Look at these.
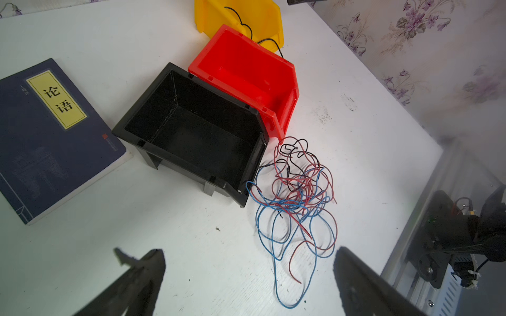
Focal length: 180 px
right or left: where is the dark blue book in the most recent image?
Left
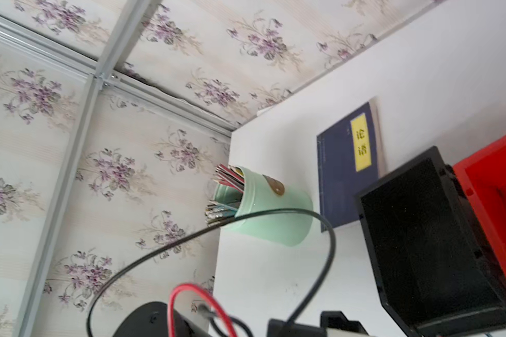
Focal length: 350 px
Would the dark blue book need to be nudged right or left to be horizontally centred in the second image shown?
Left
